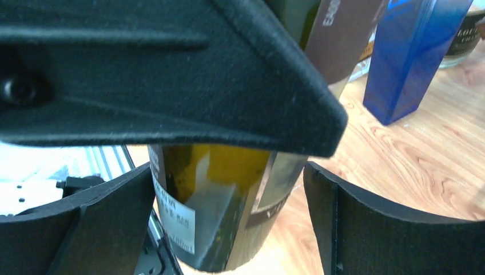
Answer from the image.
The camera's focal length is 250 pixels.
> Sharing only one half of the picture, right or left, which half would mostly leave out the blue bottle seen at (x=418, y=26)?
left
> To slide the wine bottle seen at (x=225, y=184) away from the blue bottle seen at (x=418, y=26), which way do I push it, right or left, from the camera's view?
left
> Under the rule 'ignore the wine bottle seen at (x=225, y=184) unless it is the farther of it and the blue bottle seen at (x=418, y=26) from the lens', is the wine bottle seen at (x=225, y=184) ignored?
yes
